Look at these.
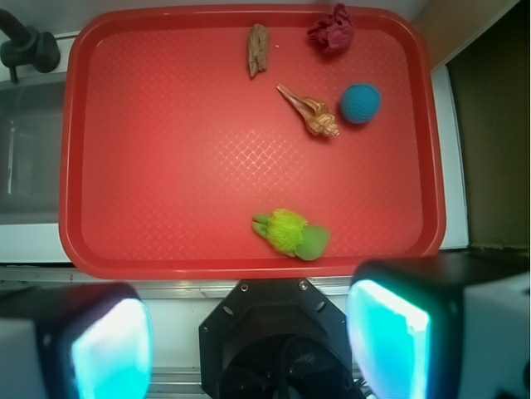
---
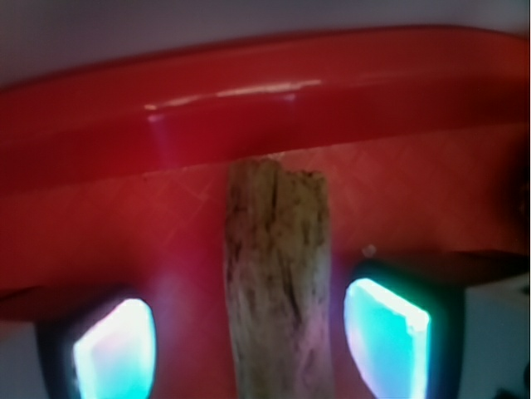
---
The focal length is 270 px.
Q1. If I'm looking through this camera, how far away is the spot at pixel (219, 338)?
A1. approximately 86 millimeters

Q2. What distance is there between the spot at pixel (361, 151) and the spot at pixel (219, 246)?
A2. approximately 56 millimeters

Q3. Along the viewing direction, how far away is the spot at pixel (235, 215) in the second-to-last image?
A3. approximately 287 millimeters

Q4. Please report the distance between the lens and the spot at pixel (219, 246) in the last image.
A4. approximately 87 millimeters

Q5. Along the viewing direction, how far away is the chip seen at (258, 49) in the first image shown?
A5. approximately 292 millimeters

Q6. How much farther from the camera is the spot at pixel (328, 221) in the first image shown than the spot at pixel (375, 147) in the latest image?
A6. 198 millimeters

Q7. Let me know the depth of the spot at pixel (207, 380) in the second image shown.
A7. approximately 88 millimeters

